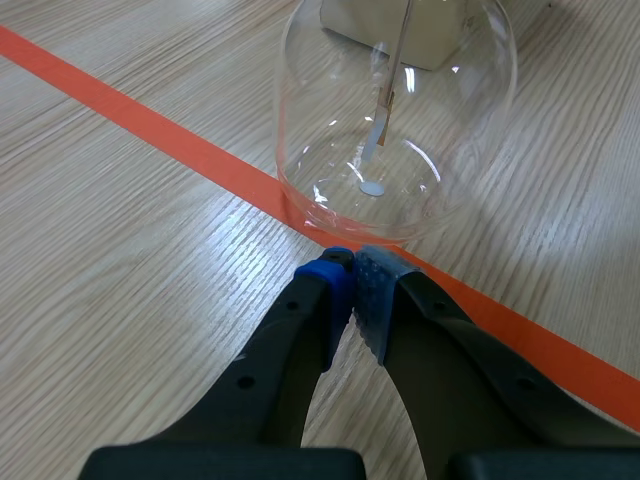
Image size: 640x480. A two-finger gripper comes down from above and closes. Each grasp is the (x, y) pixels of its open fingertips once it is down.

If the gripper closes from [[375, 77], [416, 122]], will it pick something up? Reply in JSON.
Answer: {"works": true}

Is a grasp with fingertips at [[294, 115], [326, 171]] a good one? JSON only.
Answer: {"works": false, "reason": "misses"}

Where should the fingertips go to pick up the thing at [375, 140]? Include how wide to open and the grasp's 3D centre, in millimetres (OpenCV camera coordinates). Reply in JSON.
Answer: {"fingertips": [[360, 84], [419, 96]], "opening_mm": 27, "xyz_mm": [29, -70, 174]}

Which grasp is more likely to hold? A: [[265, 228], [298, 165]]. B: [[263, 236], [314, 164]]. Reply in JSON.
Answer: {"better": "A", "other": "blocked"}

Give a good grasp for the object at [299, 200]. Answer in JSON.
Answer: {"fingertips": [[282, 215], [306, 185]]}

